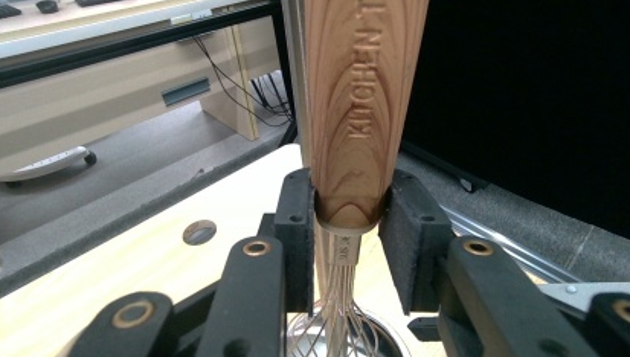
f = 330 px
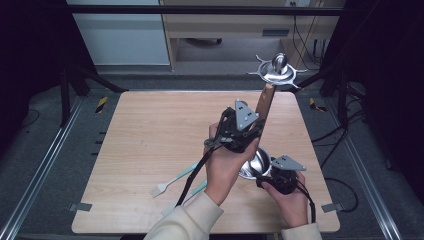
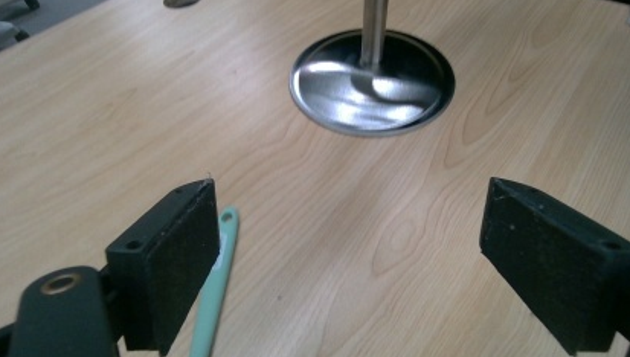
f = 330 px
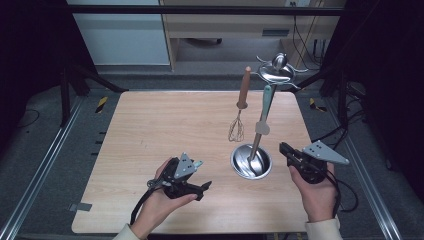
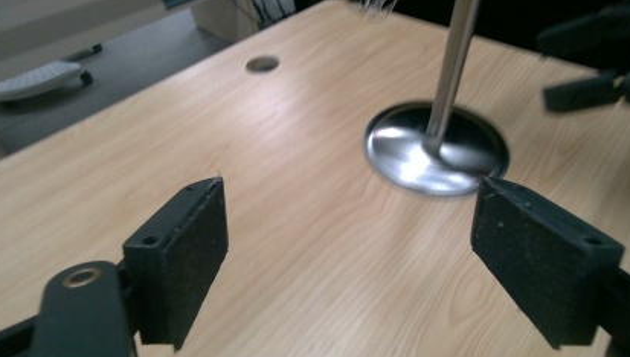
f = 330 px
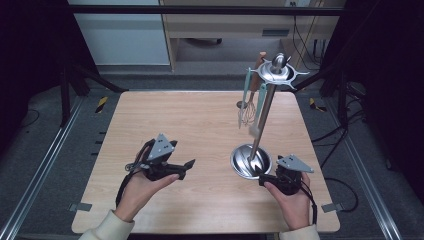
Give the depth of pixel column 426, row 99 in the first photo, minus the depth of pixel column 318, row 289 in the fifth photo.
0.974 metres
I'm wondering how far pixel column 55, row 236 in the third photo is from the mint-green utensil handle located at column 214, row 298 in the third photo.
0.131 metres
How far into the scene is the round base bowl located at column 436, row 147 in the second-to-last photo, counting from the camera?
0.332 metres
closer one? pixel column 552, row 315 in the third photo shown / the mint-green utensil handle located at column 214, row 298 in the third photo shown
pixel column 552, row 315 in the third photo shown
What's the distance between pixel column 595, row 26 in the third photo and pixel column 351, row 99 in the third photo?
0.260 metres
